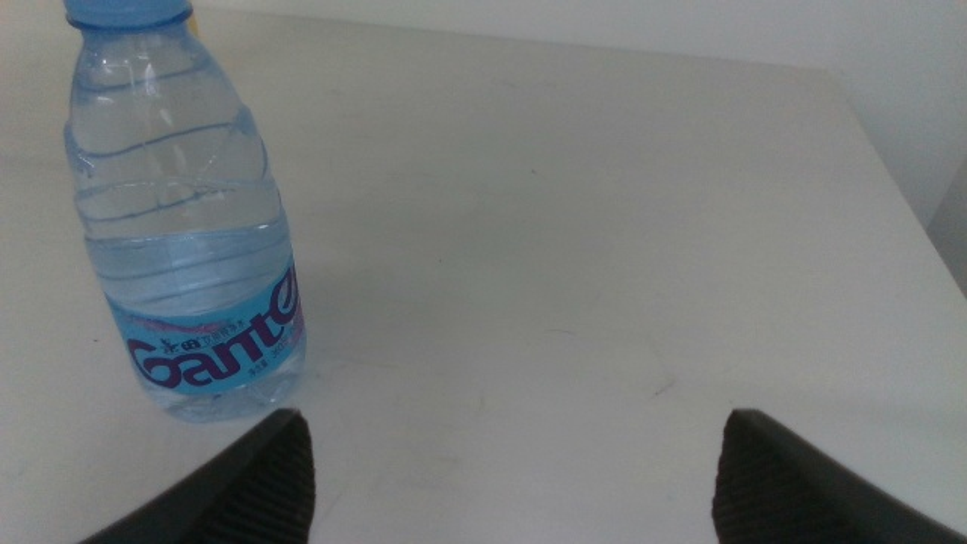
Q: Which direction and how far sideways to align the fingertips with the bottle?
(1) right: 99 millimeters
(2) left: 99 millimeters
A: 2
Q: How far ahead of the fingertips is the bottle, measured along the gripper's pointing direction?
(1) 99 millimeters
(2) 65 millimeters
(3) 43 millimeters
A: 1
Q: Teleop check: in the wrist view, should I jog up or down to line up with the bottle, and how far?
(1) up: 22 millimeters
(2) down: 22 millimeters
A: 1
